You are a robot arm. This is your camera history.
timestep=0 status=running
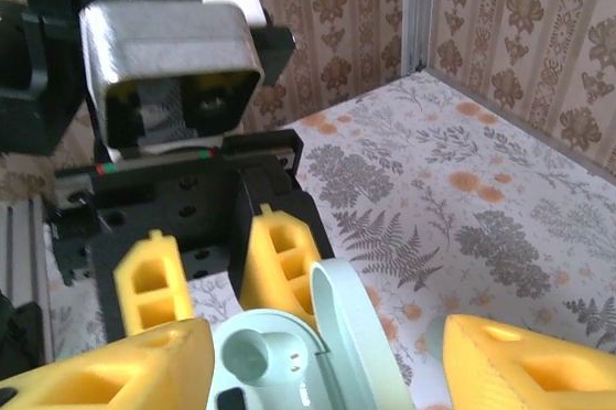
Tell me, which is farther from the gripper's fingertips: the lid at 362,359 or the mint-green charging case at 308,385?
the mint-green charging case
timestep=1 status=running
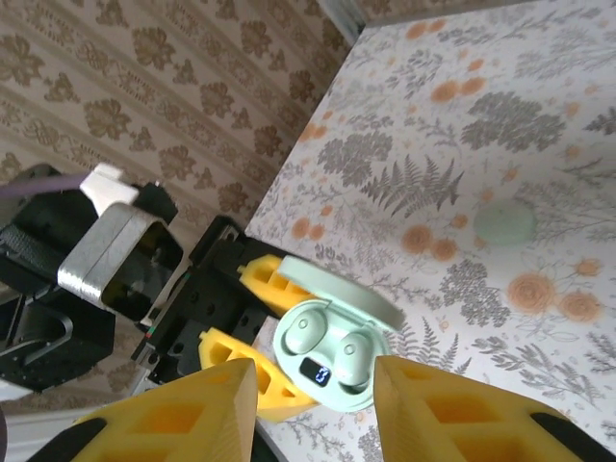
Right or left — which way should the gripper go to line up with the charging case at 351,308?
right
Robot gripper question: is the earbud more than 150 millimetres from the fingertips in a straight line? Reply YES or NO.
NO
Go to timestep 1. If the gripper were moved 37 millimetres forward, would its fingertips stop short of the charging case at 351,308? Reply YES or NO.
YES
